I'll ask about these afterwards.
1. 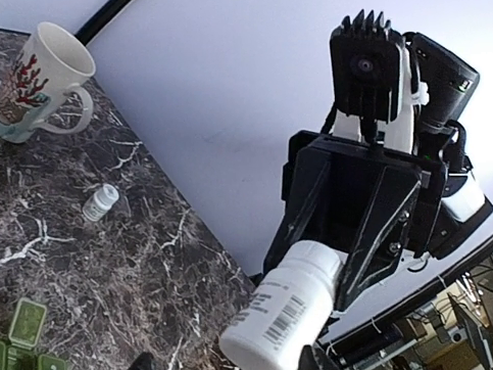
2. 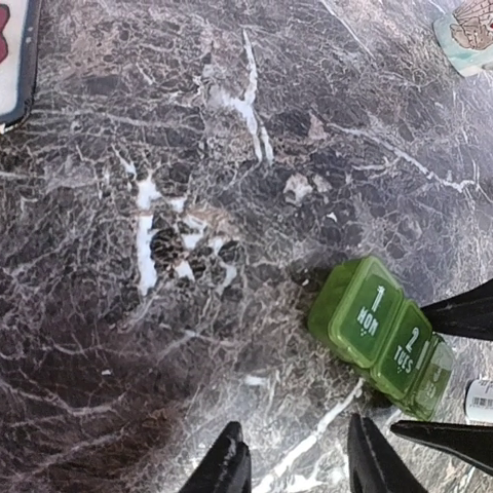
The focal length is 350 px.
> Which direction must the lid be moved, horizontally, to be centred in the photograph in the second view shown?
left
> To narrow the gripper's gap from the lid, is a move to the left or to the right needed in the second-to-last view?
left
